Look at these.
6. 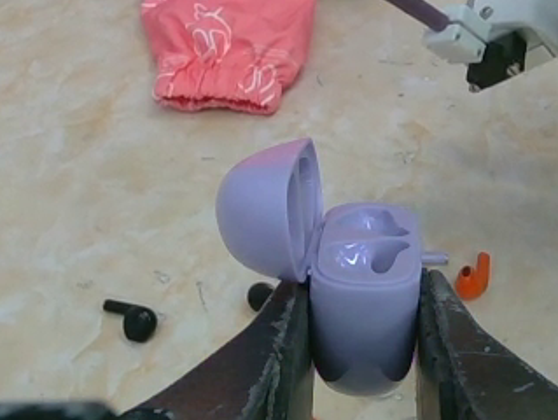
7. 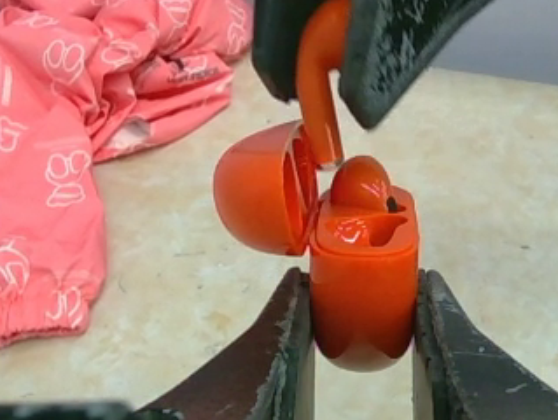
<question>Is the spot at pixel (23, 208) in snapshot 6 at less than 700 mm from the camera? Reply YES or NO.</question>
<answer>YES</answer>
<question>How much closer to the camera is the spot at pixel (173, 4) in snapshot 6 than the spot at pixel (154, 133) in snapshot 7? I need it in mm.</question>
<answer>174 mm</answer>
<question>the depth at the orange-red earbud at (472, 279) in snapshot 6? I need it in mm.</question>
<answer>approximately 316 mm</answer>
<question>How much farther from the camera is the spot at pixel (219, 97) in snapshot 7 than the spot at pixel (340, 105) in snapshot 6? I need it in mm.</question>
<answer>270 mm</answer>
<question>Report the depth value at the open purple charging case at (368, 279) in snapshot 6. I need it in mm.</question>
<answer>approximately 117 mm</answer>
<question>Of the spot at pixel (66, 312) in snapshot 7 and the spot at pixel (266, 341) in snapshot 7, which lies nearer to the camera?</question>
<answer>the spot at pixel (266, 341) in snapshot 7</answer>
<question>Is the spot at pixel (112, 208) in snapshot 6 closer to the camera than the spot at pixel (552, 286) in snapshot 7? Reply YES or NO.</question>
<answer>YES</answer>
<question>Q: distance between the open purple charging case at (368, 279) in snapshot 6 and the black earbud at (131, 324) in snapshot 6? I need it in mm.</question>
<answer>approximately 227 mm</answer>
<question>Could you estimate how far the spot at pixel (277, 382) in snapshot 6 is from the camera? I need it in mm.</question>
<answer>approximately 90 mm</answer>
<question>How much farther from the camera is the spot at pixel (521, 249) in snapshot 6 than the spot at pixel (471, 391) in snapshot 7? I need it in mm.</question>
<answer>253 mm</answer>
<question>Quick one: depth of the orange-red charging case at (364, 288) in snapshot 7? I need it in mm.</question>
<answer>approximately 117 mm</answer>
